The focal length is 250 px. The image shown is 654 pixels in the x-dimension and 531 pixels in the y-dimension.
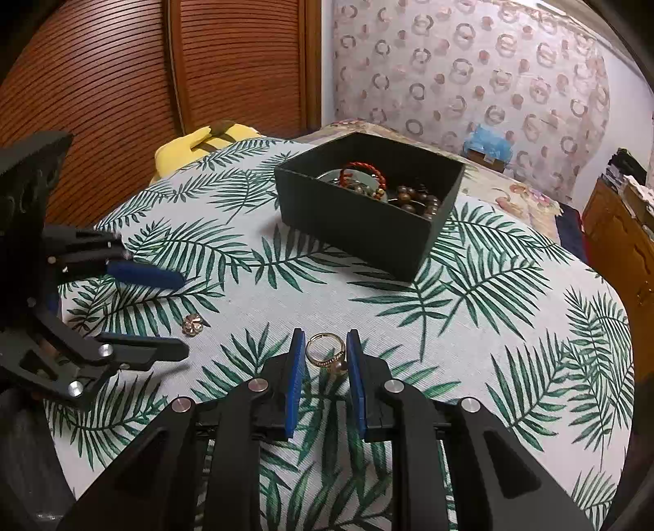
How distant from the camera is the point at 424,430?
5.7 cm

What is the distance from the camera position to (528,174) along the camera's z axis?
1.338 meters

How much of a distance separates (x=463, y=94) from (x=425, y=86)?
0.980ft

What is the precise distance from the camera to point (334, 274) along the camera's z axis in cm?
18.4

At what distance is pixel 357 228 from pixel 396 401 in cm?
12.4

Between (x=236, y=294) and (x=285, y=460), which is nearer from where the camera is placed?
(x=285, y=460)

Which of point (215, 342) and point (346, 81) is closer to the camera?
point (215, 342)

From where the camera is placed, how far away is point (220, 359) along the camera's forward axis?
13.9 cm

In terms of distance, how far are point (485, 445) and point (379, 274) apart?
14.4 cm

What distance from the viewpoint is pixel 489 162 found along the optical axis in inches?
52.72

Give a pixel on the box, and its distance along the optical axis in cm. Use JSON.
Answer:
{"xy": [368, 221], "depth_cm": 16.2}

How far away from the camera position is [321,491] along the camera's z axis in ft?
0.295

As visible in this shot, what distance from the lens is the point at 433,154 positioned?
0.691 ft

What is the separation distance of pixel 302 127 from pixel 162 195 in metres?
1.181

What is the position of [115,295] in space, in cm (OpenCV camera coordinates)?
(-19.3, 1.8, 17.1)

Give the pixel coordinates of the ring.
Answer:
(326, 351)

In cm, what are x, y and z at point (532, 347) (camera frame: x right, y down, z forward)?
(15.1, 5.2, 13.2)

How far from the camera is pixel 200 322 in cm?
15.5

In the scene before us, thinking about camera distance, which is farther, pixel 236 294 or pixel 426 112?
pixel 426 112
